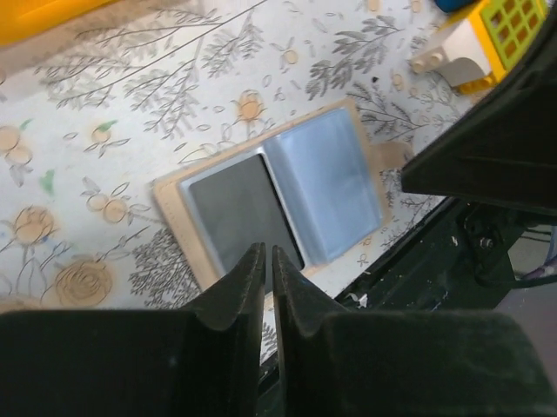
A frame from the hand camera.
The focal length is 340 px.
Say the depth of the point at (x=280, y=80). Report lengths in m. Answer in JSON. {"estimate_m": 0.229}
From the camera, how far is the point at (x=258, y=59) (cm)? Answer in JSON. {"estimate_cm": 22.1}
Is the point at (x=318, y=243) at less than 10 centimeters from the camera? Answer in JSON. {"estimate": false}
